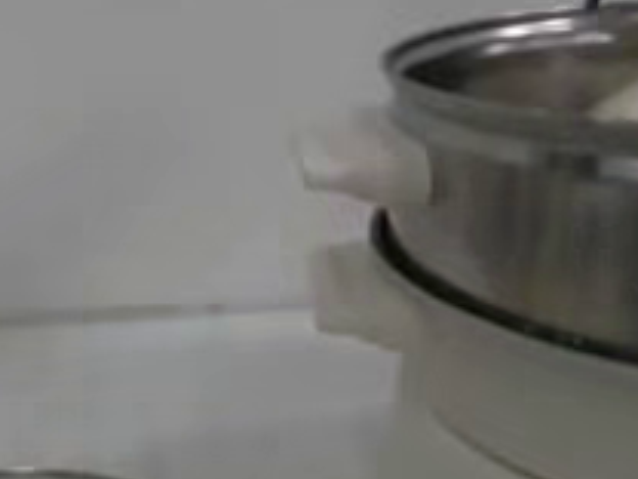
Looking at this photo, what's the depth of pixel (391, 336)? Round it. -> 41 centimeters.
Who is nearer to the camera, pixel (179, 446) or pixel (415, 311)? -> Pixel (415, 311).
Can you estimate how far pixel (118, 16) is from pixel (366, 336)? Round it. -> 36 centimeters.
